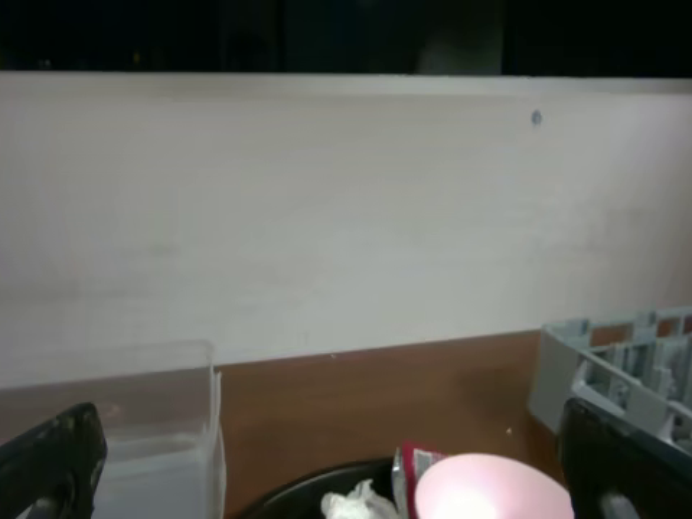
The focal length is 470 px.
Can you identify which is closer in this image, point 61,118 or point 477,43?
point 61,118

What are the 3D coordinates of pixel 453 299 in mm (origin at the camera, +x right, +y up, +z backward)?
(165, -61, -725)

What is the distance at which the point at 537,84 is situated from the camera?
26.47 inches

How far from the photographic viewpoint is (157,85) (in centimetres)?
55.0

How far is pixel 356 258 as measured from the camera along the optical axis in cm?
66.8

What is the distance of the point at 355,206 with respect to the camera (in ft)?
2.127

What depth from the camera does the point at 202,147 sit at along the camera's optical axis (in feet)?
1.900

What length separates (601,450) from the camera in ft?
0.268

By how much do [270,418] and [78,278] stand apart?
300mm

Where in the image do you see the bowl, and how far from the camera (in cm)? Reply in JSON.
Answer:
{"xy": [492, 489], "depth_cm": 38.1}

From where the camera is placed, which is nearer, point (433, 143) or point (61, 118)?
point (61, 118)

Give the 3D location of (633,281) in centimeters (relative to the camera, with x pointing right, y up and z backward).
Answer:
(49.1, -3.8, -80.7)

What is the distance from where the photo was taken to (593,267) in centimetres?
77.9

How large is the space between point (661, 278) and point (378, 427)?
61.3cm

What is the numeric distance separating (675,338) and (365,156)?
45.5 centimetres

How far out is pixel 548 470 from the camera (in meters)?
0.453

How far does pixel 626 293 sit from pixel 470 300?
297 mm
